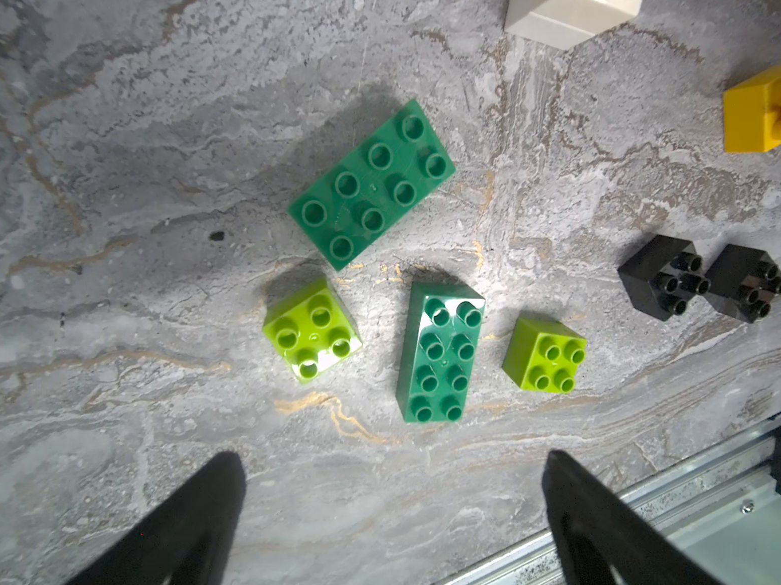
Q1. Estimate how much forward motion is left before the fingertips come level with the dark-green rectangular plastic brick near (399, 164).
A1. 0.072 meters

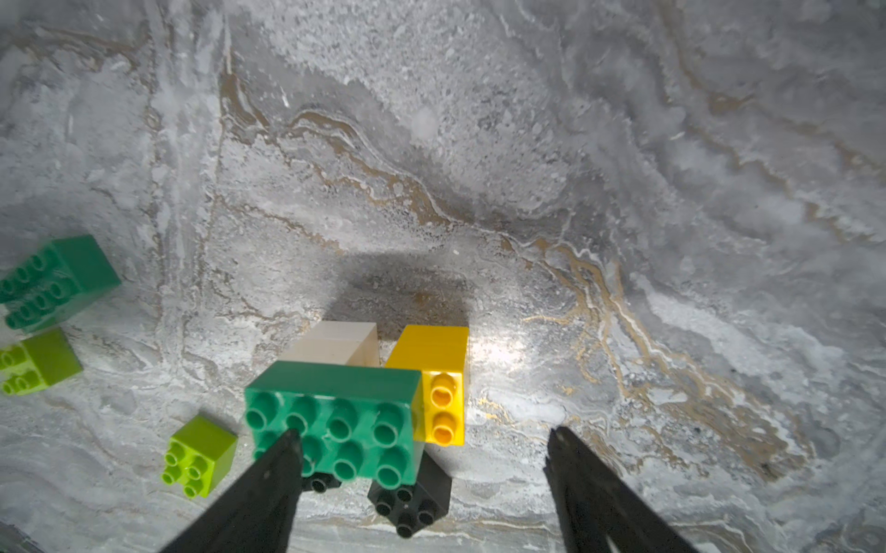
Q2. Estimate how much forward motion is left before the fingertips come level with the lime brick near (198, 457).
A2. 0.055 meters

